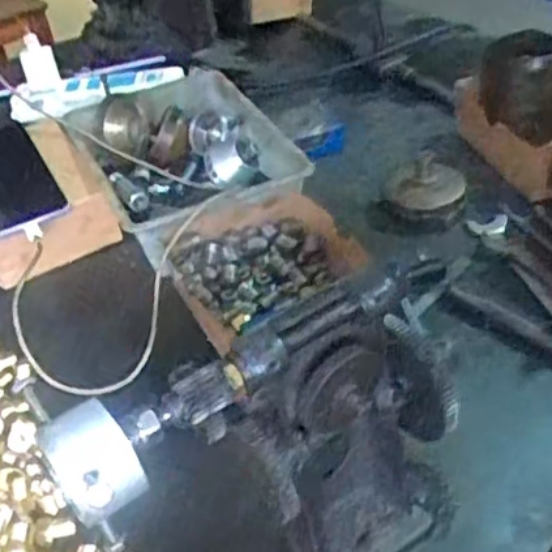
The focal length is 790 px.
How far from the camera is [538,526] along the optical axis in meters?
0.480

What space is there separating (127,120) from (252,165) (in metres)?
0.153

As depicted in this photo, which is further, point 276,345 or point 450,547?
point 450,547

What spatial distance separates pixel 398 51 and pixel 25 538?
758 millimetres

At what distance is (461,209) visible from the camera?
720 millimetres

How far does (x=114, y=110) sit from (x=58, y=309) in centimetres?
21.8

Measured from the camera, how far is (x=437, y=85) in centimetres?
94.5

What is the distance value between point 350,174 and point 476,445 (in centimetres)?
36.1

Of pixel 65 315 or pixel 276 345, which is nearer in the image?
pixel 276 345

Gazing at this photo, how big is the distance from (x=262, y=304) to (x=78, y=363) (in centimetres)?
19.9

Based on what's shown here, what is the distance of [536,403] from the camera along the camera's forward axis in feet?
1.789

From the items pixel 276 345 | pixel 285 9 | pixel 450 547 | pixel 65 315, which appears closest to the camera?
pixel 276 345

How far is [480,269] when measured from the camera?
66.4 cm

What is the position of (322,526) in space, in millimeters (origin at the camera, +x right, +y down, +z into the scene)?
(28, 150, 473)

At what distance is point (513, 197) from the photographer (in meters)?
0.726

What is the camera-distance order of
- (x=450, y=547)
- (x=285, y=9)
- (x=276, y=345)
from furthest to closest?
(x=285, y=9) → (x=450, y=547) → (x=276, y=345)

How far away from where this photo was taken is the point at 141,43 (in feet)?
3.391

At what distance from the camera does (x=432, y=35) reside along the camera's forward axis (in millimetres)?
977

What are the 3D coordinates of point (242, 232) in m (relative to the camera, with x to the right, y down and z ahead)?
(-0.030, -0.038, 0.698)

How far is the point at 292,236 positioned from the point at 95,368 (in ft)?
0.727

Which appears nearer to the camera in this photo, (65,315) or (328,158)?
(65,315)

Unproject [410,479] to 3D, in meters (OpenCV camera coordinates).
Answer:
(0.086, 0.129, 0.501)

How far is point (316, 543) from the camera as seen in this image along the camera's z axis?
46.5 centimetres
